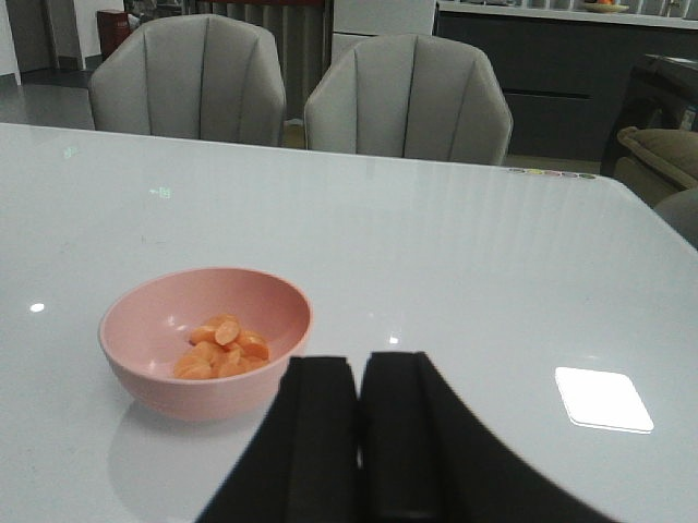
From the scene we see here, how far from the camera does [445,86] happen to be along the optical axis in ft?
4.17

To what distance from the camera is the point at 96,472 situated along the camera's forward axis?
1.027 feet

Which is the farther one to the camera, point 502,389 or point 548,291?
point 548,291

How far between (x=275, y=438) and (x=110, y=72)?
141.0cm

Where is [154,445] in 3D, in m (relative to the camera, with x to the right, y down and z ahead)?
(-0.118, 0.121, 0.333)

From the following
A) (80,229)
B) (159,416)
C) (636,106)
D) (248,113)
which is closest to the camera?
(159,416)

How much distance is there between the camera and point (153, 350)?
0.39m

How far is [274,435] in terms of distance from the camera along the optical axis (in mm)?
94

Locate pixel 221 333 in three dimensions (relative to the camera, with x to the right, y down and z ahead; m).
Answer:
(-0.090, 0.062, 0.392)

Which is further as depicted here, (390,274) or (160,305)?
(390,274)

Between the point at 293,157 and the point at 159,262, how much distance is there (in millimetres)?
391

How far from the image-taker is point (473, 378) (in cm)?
41.1

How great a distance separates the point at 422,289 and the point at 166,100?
3.578 ft

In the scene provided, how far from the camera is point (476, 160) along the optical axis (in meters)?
1.24

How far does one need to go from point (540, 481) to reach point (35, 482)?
318 mm

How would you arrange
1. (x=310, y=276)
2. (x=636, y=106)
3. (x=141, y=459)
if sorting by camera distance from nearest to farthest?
(x=141, y=459), (x=310, y=276), (x=636, y=106)

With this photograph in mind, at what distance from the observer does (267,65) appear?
129.3 cm

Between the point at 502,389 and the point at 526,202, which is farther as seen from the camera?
the point at 526,202

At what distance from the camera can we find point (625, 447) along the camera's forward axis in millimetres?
359

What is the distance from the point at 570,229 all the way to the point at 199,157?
55.6 cm

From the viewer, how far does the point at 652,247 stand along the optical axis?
65.3cm

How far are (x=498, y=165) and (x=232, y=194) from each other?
27.60 inches

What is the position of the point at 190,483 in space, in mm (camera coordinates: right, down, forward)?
(-89, 134, 310)
